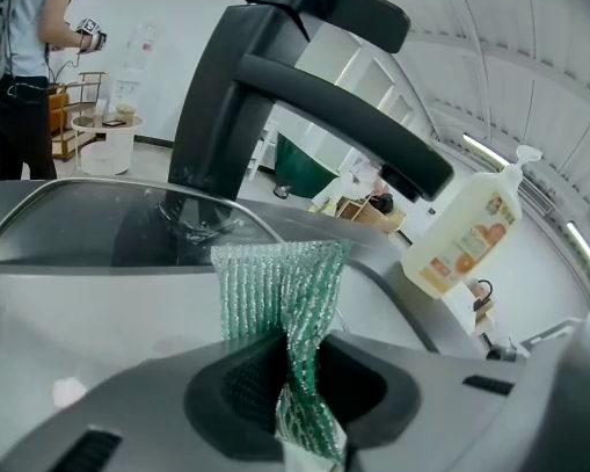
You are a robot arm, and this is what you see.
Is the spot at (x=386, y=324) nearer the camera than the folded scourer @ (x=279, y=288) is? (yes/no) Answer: No
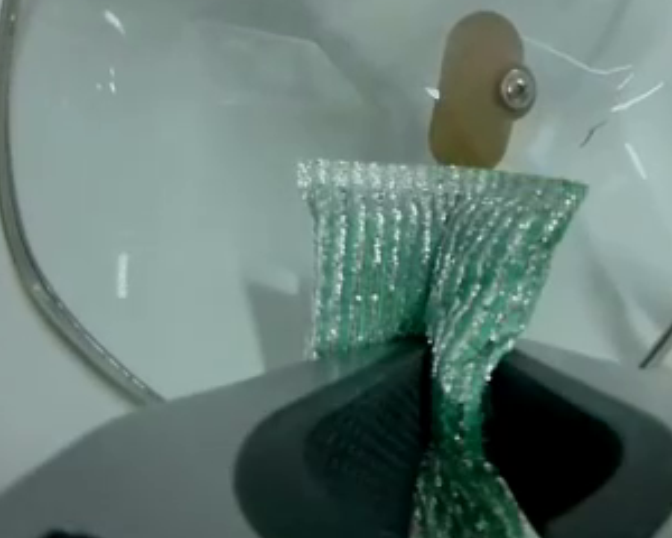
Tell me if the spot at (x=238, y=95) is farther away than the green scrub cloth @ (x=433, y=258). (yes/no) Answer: Yes
